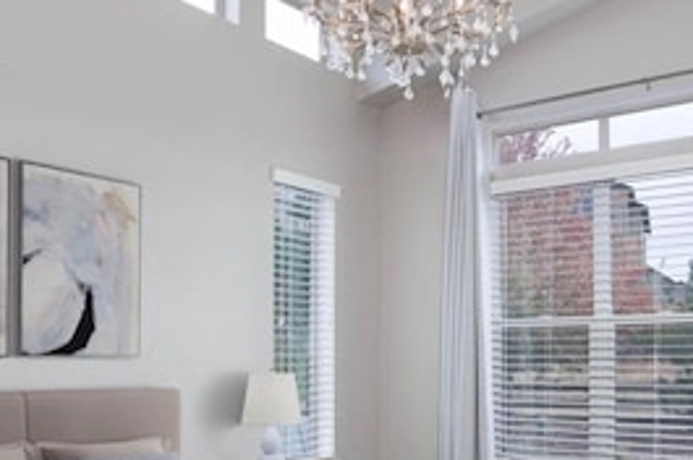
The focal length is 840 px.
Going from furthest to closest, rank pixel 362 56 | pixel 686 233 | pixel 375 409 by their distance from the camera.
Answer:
pixel 375 409
pixel 686 233
pixel 362 56

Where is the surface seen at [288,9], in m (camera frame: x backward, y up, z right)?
(-5.75, 1.39, -0.37)

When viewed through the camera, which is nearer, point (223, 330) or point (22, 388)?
point (22, 388)

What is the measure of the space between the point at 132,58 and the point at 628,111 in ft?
9.45

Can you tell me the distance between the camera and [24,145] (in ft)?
13.4

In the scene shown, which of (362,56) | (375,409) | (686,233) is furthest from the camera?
(375,409)

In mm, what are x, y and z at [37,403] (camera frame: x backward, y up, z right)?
(-3842, -811, -1425)

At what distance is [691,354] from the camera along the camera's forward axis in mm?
4727

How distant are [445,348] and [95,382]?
90.8 inches

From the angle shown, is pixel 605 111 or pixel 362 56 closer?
pixel 362 56

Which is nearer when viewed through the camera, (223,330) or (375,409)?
(223,330)

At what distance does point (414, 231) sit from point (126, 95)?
225cm

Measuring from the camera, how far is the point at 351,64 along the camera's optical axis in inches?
130

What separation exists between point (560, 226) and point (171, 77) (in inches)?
98.9

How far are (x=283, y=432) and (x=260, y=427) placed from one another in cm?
31

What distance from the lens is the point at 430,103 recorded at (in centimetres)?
604

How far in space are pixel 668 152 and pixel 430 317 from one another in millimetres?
1875

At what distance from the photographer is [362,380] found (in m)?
5.83

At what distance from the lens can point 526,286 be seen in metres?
5.45

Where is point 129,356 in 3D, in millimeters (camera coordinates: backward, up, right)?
(-4398, -677, -1140)

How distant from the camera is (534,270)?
17.8ft

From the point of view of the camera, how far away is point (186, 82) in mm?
4919

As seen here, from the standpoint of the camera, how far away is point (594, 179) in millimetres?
5205
